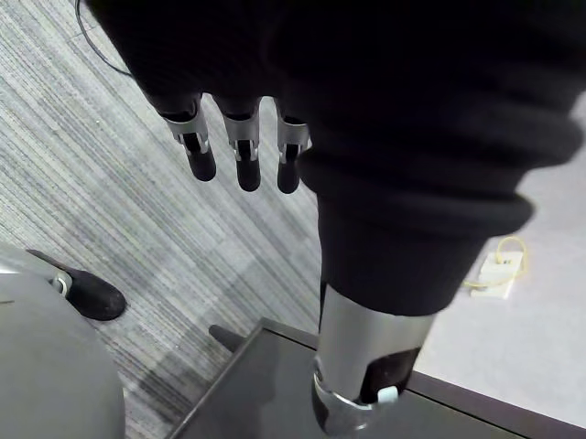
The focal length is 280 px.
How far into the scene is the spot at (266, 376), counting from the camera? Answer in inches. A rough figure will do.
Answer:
I'd estimate 13 inches.
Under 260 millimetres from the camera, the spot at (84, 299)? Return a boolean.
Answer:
false
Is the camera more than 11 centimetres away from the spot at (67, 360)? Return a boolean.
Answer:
true
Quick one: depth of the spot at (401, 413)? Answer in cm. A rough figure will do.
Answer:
20 centimetres.
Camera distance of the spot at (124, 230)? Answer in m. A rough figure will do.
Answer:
It's about 0.56 metres away.
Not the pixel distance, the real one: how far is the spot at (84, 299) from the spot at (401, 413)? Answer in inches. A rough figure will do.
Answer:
It's about 21 inches.
